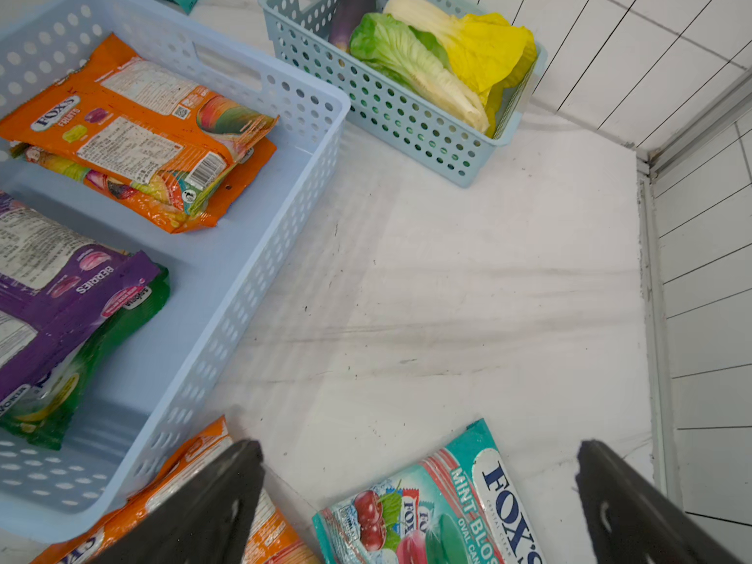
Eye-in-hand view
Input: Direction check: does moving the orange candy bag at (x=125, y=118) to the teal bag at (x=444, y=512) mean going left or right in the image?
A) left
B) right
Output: B)
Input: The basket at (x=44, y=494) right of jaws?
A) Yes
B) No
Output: B)
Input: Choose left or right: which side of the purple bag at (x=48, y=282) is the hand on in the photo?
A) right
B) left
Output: A)
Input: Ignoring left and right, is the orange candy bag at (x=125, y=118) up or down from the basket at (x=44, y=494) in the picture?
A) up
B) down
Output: A)
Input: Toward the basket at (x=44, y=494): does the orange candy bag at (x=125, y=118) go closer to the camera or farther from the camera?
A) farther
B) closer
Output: B)
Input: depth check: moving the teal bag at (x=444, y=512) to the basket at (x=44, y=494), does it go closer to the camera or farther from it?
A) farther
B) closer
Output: B)
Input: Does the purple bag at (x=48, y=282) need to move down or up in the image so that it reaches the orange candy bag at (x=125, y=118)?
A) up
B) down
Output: A)
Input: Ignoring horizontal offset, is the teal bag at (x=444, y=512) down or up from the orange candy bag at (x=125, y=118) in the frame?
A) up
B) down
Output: B)
